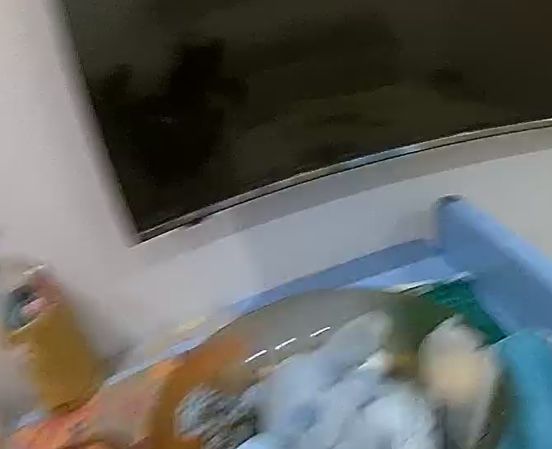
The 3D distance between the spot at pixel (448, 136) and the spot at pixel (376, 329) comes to 10.6 inches.
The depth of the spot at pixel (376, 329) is 12.1 inches.
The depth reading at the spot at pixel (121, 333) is 24.6 inches.
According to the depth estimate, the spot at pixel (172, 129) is 18.0 inches from the camera.
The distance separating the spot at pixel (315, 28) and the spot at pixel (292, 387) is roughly 12.1 inches.
